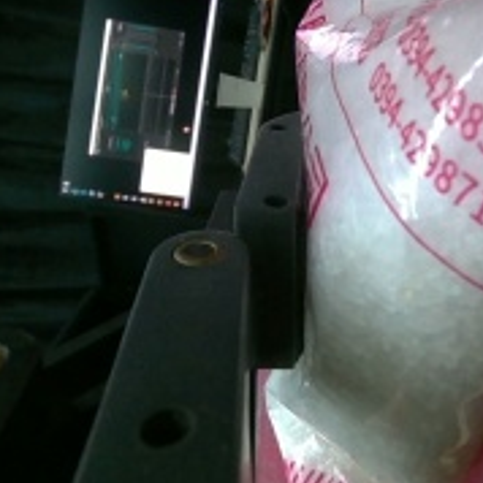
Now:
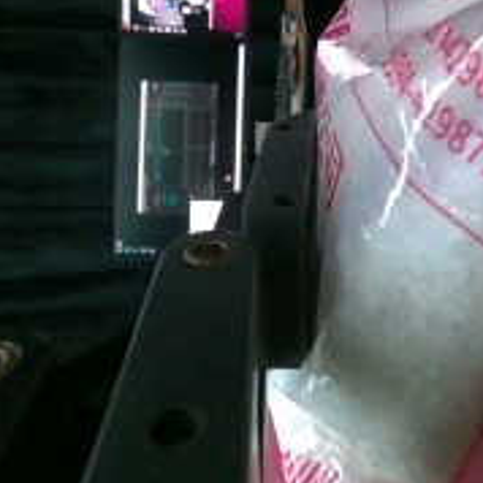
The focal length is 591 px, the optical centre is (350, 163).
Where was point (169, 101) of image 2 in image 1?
[133, 44]
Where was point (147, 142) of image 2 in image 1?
[106, 83]
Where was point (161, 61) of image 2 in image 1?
[129, 1]
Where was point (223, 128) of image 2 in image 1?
[187, 78]
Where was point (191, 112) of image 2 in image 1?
[155, 58]
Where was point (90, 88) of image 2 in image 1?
[52, 21]
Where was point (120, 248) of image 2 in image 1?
[67, 188]
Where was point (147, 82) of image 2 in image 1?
[112, 22]
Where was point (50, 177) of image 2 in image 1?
[0, 109]
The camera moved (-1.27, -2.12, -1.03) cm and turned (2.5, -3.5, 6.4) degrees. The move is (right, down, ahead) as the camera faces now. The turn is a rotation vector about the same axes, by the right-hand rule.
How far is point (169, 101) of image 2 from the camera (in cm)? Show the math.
Same point in image 1: (133, 44)
Lens distortion: small
Corrected for the turn = (133, 44) rotated by (-2.5, 3.5, -6.4) degrees = (164, 95)
Shift in y = 95 - 101 = -6 px, too small to triangulate
Estimated depth ≈ 195.7 cm
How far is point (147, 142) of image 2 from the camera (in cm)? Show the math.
Same point in image 1: (106, 83)
Lens distortion: small
Corrected for the turn = (106, 83) rotated by (-2.5, 3.5, -6.4) degrees = (142, 136)
Shift in y = 136 - 142 = -6 px, too small to triangulate
Estimated depth ≈ 195.1 cm
